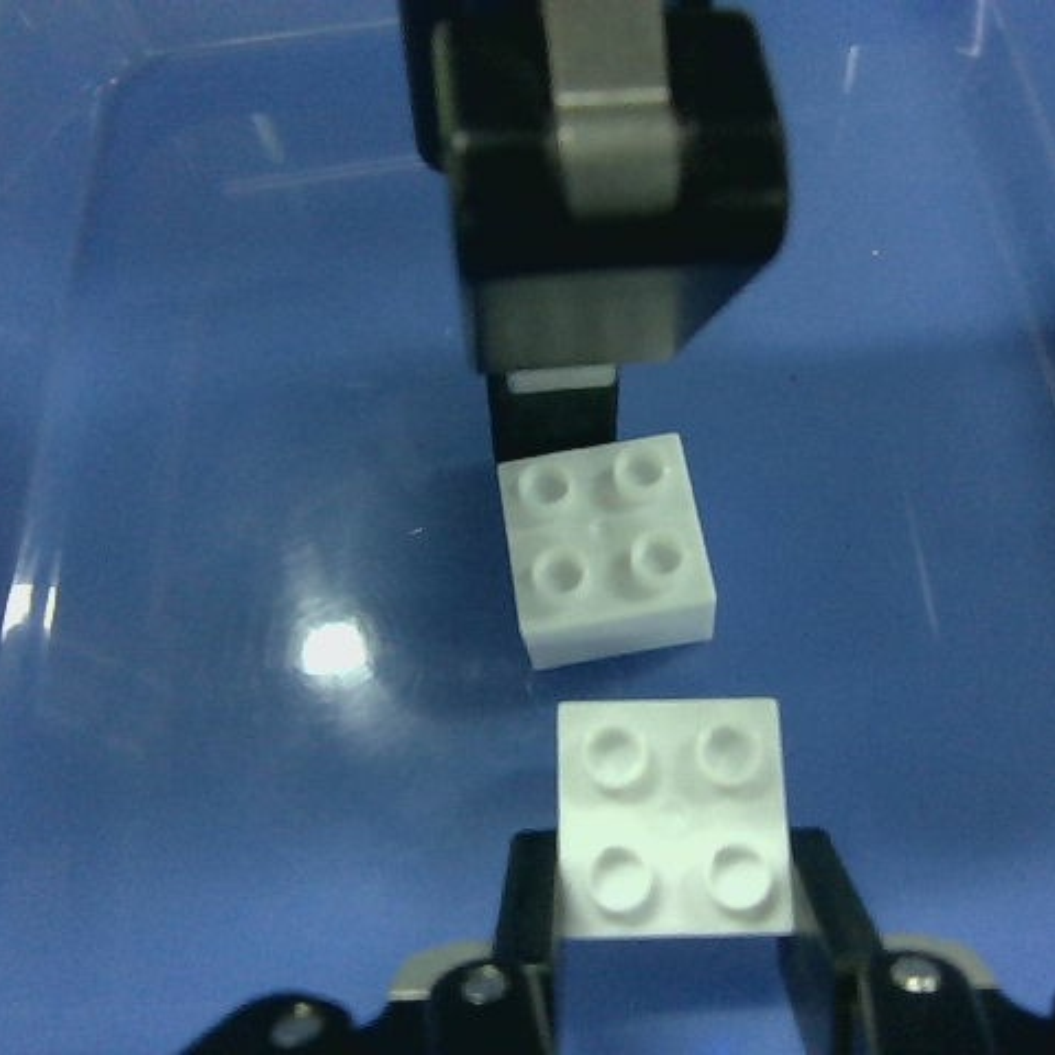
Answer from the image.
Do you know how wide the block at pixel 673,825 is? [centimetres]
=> Looks like 3.1 cm.
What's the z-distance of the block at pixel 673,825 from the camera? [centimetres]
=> It's about 14.0 cm away.
